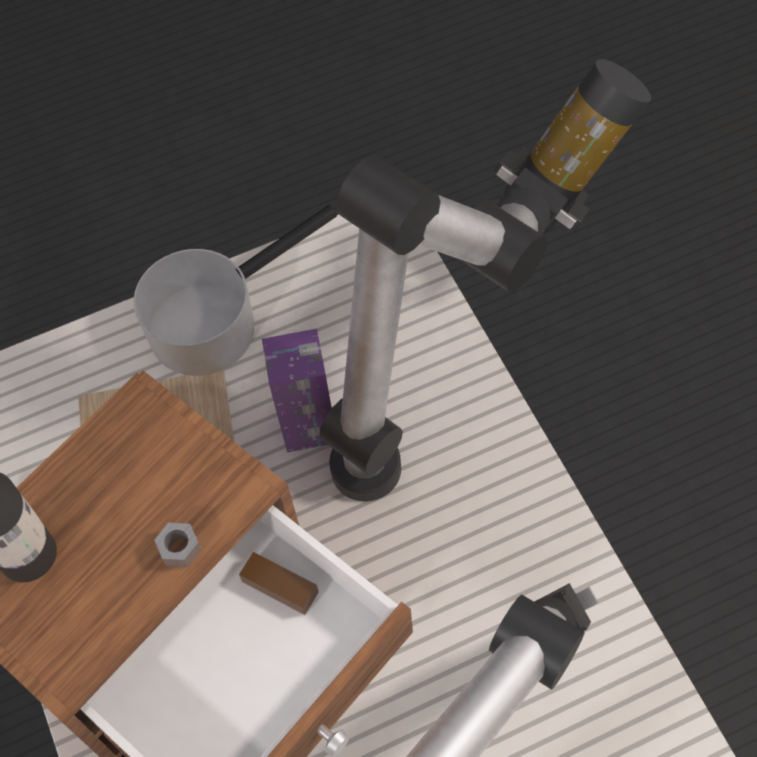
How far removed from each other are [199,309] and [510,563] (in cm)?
62.9

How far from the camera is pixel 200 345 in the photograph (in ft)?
6.08

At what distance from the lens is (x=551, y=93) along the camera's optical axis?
326.9cm

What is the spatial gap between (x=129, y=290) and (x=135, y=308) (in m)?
1.19

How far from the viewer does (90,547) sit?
4.242 feet

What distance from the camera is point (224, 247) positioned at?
308.9 cm

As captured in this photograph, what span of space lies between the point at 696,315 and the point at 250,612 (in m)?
1.84

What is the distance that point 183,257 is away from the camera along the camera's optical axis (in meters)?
1.94

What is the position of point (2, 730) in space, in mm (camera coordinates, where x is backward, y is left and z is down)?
(-2547, 751, 704)

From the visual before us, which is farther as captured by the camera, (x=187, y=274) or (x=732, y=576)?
(x=732, y=576)

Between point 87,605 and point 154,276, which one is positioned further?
point 154,276

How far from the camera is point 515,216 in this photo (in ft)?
5.04

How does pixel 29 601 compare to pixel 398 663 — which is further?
pixel 398 663

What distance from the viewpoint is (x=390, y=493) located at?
1.82 meters

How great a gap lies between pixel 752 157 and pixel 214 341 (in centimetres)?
179.4

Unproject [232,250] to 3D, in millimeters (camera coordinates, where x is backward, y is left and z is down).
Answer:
(-3084, 353, -309)

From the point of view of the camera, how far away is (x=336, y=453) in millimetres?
1821
